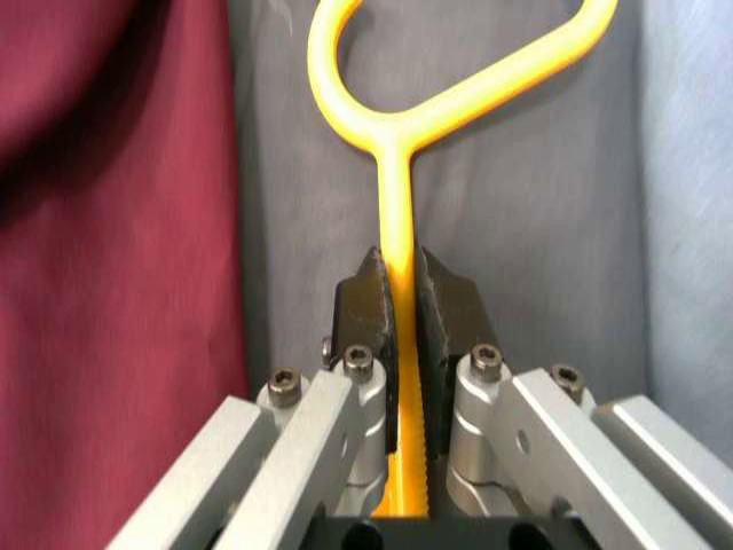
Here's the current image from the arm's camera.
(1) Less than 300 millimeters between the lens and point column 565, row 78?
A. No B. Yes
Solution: B
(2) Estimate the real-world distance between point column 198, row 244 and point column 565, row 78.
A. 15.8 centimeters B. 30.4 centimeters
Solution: A
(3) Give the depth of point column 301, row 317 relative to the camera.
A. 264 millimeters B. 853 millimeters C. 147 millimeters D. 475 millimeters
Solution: C
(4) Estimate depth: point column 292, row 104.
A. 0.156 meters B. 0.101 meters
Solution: A
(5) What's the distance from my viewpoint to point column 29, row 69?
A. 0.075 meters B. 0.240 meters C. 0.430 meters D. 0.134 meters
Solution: D
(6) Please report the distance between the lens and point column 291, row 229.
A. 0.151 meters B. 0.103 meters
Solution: A
